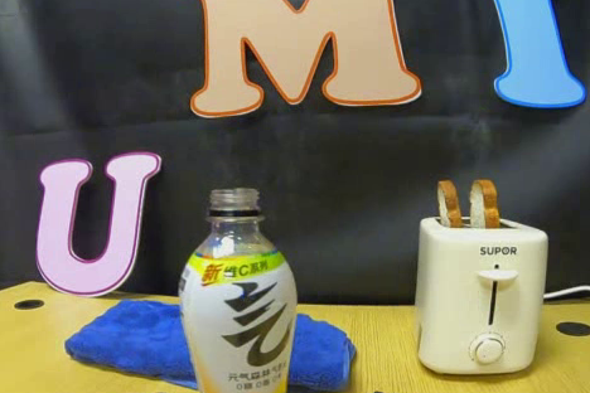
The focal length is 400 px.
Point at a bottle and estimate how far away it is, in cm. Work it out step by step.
Position in the image: (235, 287)
Edges: (188, 342), (292, 328)
Apparent size = √((292 − 188)² + (342 − 328)²) = 105 px
Actual size ≈ 6.0 cm
Depth = focal length × actual size ÷ apparent size = 400 × 6.0 ÷ 105 = 22.9 cm
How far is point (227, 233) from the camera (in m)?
0.22
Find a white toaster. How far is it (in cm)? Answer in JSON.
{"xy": [482, 266], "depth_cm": 35.0}
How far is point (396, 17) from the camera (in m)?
0.57
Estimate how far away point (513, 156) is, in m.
0.61
